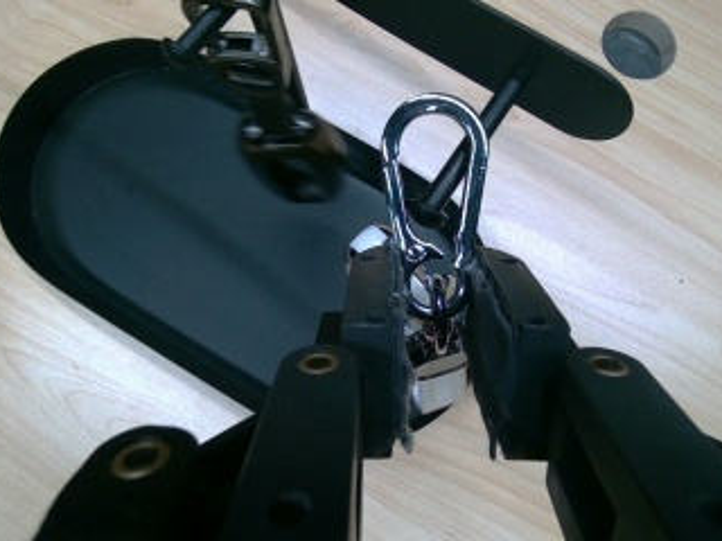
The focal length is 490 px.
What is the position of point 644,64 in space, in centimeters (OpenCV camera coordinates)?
(18.6, -13.6, 30.8)

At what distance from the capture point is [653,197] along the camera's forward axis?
0.963ft

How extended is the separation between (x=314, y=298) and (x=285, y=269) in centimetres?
2.5

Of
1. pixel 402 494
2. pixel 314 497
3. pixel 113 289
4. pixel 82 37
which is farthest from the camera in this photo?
pixel 82 37

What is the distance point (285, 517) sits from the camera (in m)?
0.051

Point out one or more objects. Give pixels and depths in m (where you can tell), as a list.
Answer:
- rack bar [504,55]: 0.105 m
- peg [502,104]: 0.103 m
- tray [53,136]: 0.313 m
- dark clip [253,68]
- keyring [432,242]

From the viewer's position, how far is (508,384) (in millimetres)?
78

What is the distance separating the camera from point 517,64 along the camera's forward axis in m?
0.105

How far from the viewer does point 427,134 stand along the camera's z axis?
306mm

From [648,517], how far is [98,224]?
1.055ft

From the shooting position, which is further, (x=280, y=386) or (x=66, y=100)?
(x=66, y=100)

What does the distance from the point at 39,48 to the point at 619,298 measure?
0.395 m

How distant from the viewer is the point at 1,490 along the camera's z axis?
0.284m

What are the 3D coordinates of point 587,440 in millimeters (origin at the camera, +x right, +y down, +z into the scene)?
(30, 22, 62)

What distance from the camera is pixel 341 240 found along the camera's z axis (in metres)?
0.296

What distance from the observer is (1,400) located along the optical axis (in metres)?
0.293

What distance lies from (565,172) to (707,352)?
0.137m

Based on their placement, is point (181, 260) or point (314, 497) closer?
point (314, 497)
